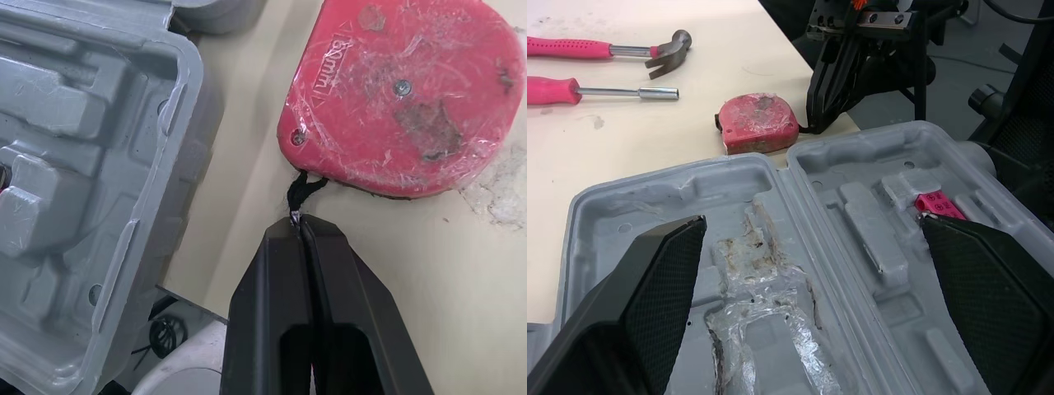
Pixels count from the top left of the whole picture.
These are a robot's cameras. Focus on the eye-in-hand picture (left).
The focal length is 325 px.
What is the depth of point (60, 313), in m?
0.113
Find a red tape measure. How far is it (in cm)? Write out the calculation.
Position in the image: (403, 108)
Edges: (301, 57), (511, 123)
Size in the image = sqrt((511 - 301)**2 + (123 - 57)**2) = 220 px
Physical size ~ 5.5 cm
Depth = focal length * physical size / size in the image = 325 * 5.5 / 220 = 8.1 cm
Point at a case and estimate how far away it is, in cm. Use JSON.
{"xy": [75, 123], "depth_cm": 10.9}
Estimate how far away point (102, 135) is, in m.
0.111
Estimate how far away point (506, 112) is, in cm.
7.8
